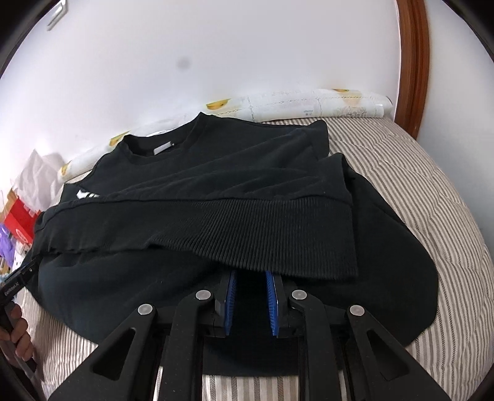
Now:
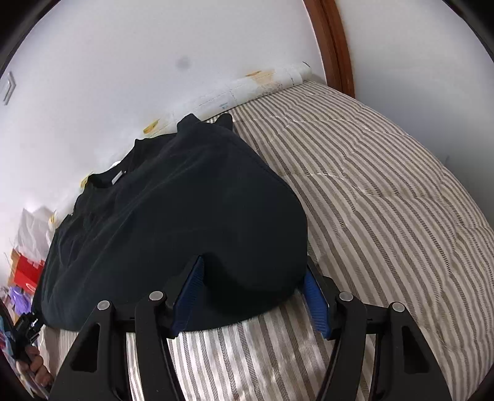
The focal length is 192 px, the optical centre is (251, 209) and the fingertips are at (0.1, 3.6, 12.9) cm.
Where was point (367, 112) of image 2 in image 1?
[441, 174]
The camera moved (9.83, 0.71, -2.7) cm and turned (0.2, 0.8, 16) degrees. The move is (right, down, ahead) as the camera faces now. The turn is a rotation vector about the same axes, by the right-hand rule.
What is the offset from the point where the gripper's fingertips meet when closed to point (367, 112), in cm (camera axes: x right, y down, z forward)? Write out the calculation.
Same point in image 1: (441, 174)
Lens distortion: too large to triangulate
Depth ≈ 21.1 cm
Right of the camera ≈ 16.7 cm
Down from the camera ≈ -14.0 cm
Offset = (right, down, depth) − fingertips = (16.7, -14.0, 21.1) − (0.1, 3.6, 12.9) = (16.6, -17.6, 8.2) cm
If I closed now, would that point be between the fingertips? no
